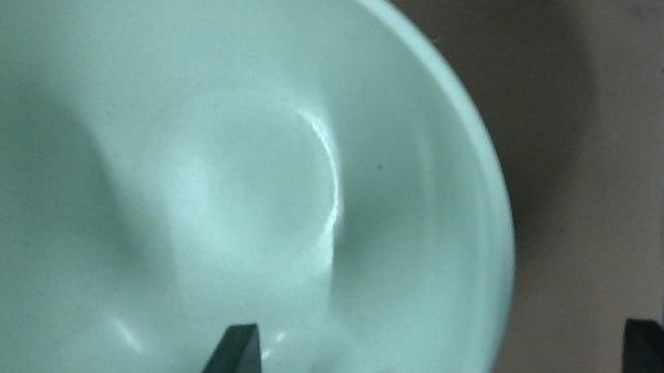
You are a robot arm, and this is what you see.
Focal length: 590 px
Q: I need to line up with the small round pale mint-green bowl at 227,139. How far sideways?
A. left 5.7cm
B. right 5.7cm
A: A
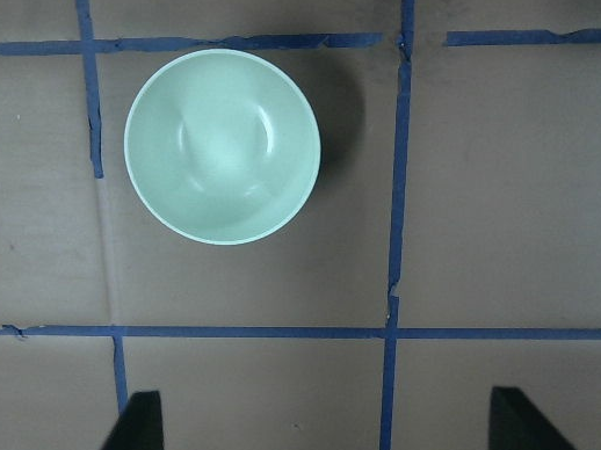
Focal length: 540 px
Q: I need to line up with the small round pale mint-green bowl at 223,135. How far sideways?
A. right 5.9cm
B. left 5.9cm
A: B
